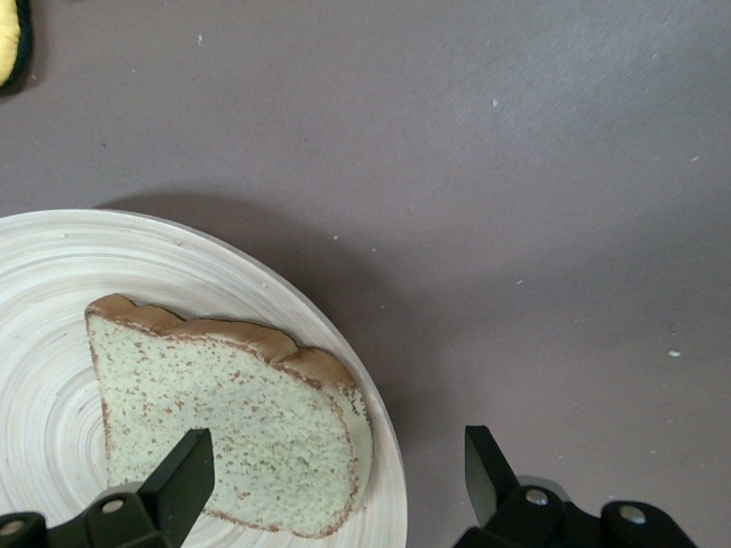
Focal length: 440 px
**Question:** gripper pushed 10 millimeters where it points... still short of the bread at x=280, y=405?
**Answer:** yes

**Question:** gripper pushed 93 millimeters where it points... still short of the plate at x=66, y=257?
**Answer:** no

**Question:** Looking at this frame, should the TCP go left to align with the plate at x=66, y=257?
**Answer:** yes

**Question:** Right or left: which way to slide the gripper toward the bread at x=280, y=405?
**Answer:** left

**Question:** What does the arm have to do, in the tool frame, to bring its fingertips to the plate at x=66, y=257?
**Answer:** left: 128 millimeters, up: 63 millimeters, forward: 48 millimeters

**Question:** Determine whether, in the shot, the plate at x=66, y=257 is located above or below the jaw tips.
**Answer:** above

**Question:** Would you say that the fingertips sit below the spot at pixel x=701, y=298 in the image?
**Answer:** yes

